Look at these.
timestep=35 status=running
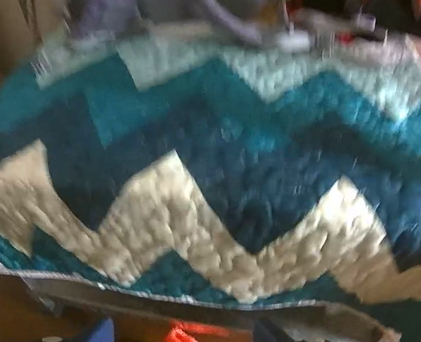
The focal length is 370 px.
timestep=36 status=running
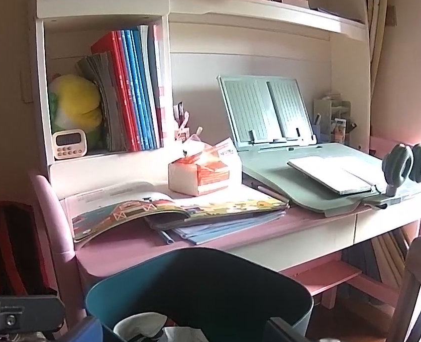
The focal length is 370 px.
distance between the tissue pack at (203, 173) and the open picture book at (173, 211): 6 inches
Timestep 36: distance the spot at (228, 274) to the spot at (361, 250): 43 inches
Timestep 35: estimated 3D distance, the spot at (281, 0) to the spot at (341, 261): 14 inches
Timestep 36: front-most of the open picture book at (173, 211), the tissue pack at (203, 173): The open picture book
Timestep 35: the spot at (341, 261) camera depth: 12 inches
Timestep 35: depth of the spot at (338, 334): 18 inches
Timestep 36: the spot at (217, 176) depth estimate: 29 inches
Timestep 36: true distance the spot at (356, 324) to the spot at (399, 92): 38 inches
